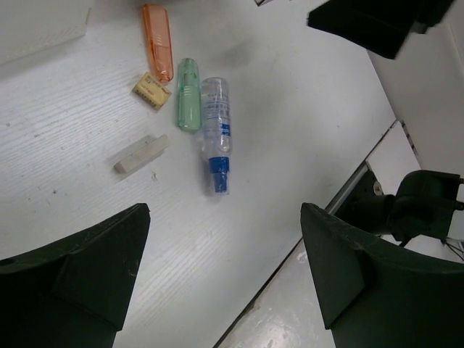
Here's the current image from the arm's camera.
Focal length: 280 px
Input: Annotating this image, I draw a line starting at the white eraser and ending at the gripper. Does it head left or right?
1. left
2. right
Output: 2
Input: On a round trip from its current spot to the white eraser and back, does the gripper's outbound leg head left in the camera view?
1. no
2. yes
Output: 2
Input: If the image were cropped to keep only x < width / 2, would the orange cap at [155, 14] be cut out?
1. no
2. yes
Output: 1
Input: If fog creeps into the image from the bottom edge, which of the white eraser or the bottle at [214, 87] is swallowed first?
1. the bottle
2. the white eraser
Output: 2
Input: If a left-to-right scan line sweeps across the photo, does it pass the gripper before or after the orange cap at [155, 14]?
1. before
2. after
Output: 2
